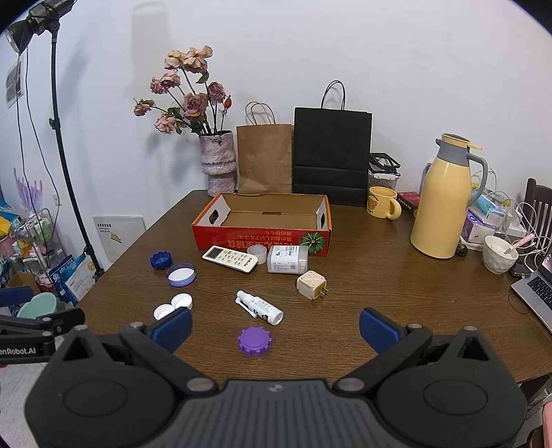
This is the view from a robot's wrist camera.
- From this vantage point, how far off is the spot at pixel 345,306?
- About 46 cm.
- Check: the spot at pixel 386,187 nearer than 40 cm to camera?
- No
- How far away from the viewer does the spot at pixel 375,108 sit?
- That's 76 cm.
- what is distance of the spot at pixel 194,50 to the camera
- 50 cm or so.
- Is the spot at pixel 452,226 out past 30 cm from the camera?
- Yes
